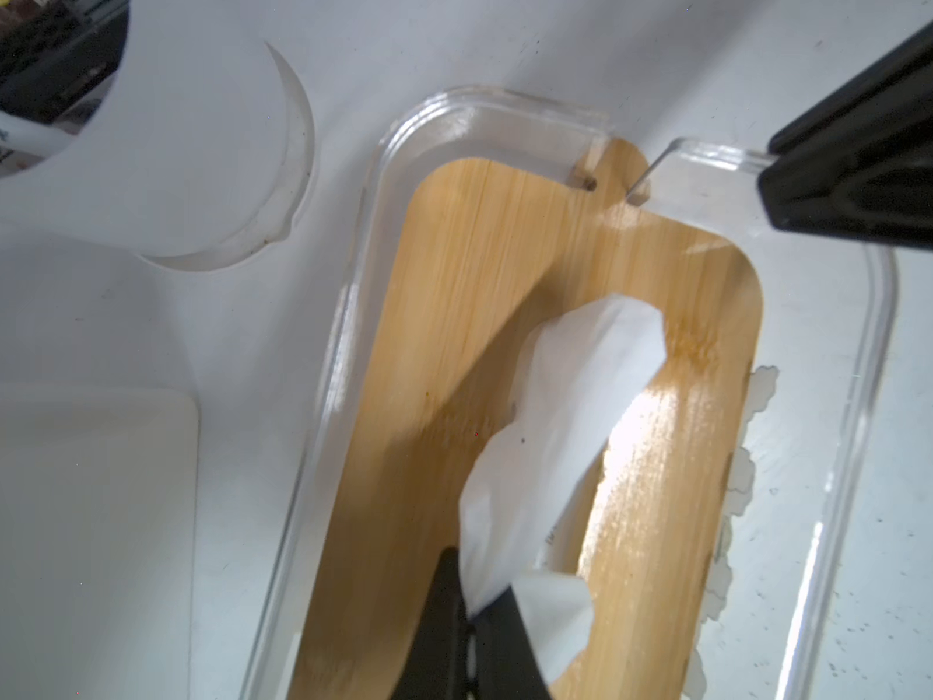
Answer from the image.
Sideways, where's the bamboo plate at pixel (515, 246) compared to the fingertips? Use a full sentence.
The horizontal offset in the image from the tool tip to the bamboo plate at pixel (515, 246) is 0.011 m right.
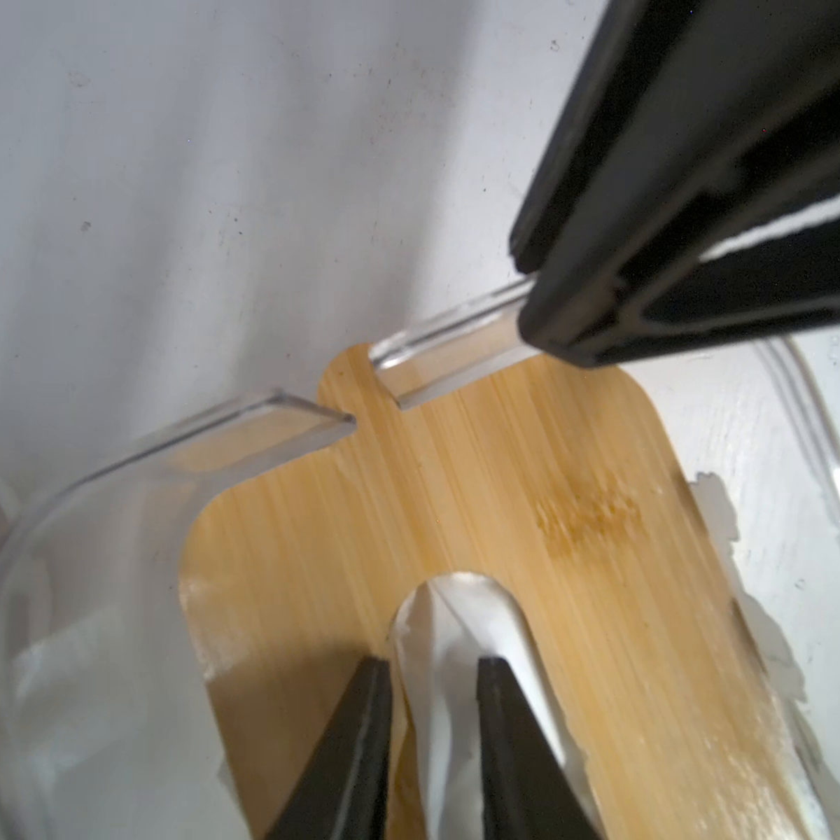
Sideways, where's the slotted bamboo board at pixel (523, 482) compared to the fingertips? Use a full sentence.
The horizontal offset in the image from the tool tip to the slotted bamboo board at pixel (523, 482) is 0.018 m right.
